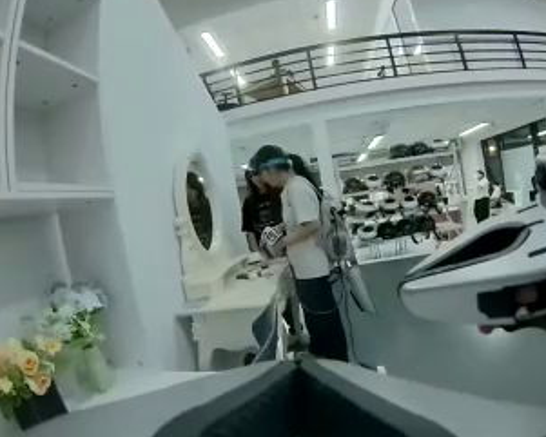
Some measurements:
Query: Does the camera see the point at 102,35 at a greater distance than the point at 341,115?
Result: No
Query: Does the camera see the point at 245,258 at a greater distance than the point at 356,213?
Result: No
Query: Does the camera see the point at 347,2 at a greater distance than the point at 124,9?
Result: Yes
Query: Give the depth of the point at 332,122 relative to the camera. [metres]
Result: Approximately 4.13 meters
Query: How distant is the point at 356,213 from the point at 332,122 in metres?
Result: Approximately 1.51 meters
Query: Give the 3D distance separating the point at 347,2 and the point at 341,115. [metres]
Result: Approximately 2.68 meters
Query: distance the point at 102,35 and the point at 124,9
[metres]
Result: Approximately 0.70 meters
